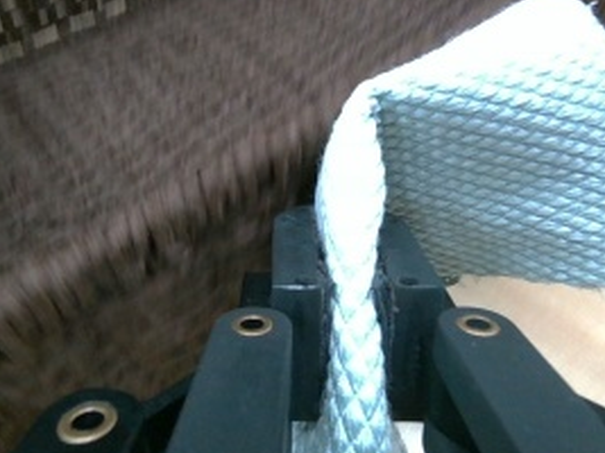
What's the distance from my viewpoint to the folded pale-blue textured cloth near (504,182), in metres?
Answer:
Around 0.103 metres.
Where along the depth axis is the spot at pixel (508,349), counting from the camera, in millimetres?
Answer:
Approximately 66 millimetres.
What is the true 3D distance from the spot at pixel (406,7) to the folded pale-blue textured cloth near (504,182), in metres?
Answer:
Just about 0.255 metres.
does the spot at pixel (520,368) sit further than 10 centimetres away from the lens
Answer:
nope
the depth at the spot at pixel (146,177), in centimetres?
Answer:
I'd say 24.8 centimetres.
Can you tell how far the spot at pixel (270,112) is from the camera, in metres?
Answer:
Close to 0.270 metres.
